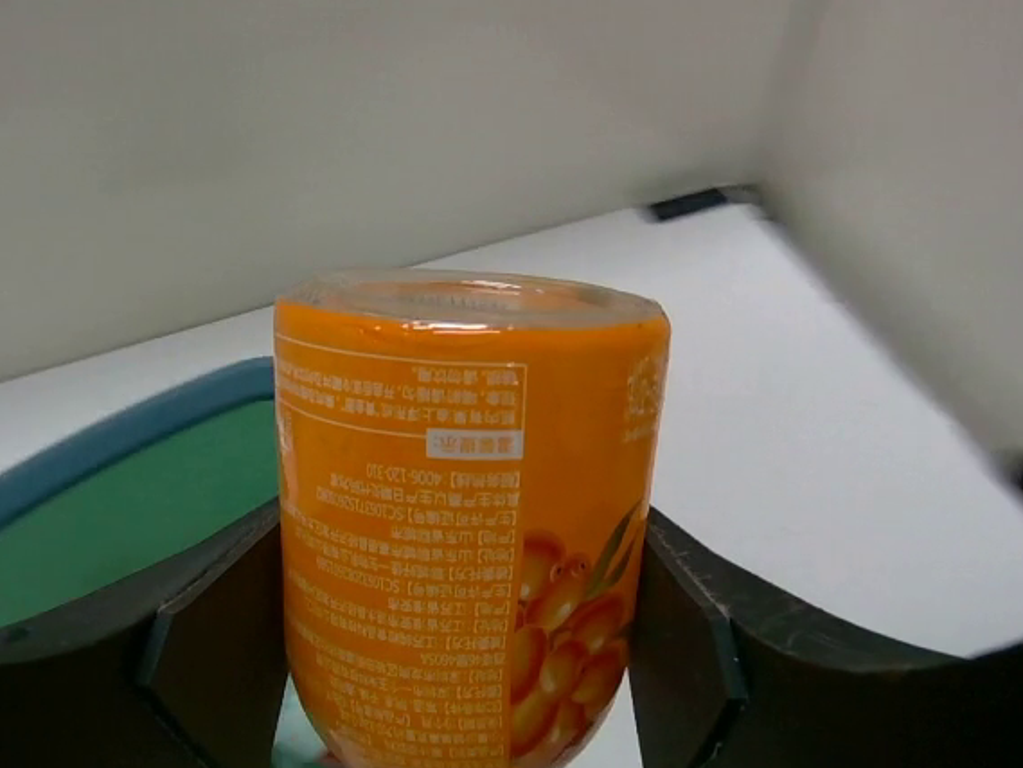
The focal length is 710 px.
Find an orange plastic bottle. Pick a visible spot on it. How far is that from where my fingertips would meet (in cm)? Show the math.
Where the fingertips would meet: pixel (460, 510), depth ≈ 14.9 cm
Orange plastic bottle: pixel (464, 533), depth ≈ 9.8 cm
Forward = object depth − fingertip depth = 9.8 − 14.9 = -5.1 cm
Right of the fingertips ≈ 0.2 cm
Down from the fingertips ≈ -0.3 cm
Distance = √(forward² + right² + down²) = √((-5.1)² + 0.2² + (-0.3)²) = 5.1 cm
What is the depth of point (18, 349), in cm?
64.4
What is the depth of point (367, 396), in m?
0.094
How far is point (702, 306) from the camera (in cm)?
69.8
